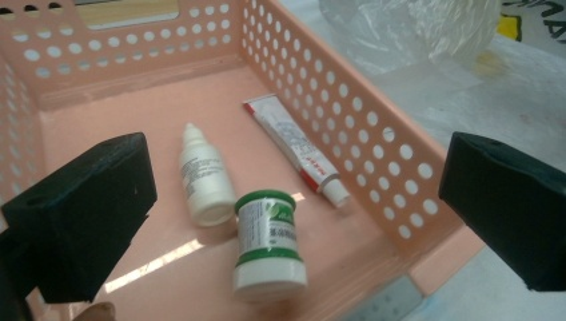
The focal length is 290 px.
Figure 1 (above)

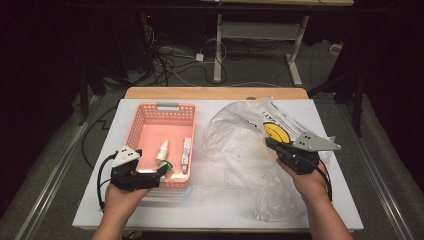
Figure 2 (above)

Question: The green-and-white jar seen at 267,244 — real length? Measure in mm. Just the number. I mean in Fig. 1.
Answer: 60

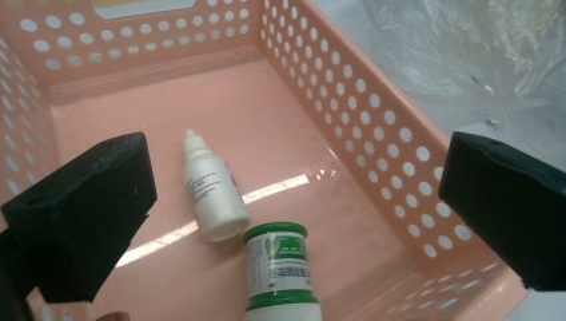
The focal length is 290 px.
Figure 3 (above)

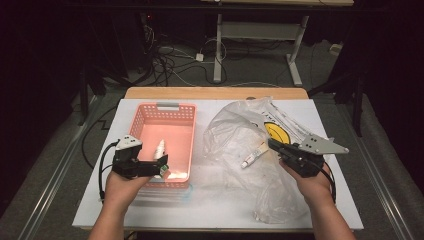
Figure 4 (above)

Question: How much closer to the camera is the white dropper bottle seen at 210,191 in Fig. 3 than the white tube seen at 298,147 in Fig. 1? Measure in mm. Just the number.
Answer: 52

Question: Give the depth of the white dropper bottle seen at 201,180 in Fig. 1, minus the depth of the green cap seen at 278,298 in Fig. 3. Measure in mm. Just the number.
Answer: 43

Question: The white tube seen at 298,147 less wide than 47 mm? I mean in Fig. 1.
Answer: yes

